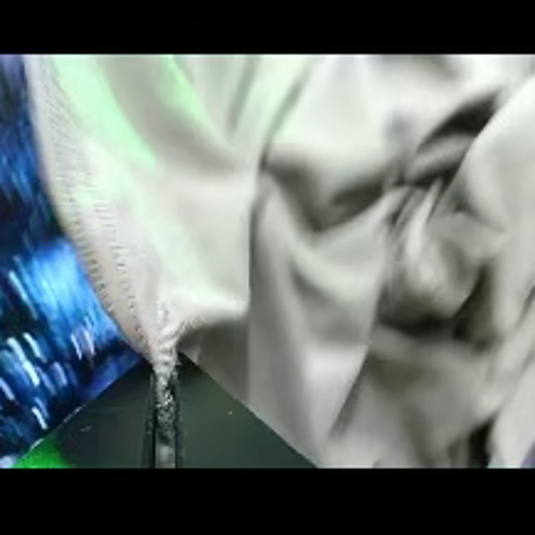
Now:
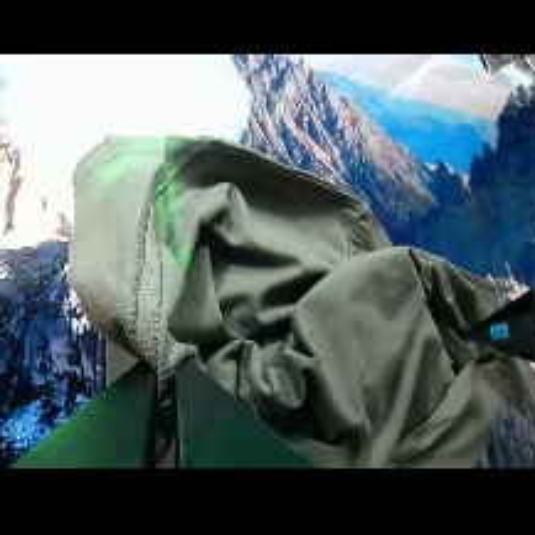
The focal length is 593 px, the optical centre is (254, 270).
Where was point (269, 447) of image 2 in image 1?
on the gripper
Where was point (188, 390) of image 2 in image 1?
on the gripper
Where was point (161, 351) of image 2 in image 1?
moved
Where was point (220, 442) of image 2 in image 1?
on the gripper
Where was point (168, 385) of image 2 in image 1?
on the gripper
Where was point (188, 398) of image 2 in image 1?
on the gripper
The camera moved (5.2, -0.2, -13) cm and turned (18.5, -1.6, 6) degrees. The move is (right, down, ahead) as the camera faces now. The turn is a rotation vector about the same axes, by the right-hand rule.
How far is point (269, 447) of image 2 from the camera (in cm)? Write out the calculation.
Match in image 1: it moves with the camera, so can't triangulate
Depth ≈ 10.6 cm
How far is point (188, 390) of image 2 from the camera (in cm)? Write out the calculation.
Match in image 1: it moves with the camera, so can't triangulate
Depth ≈ 13.2 cm
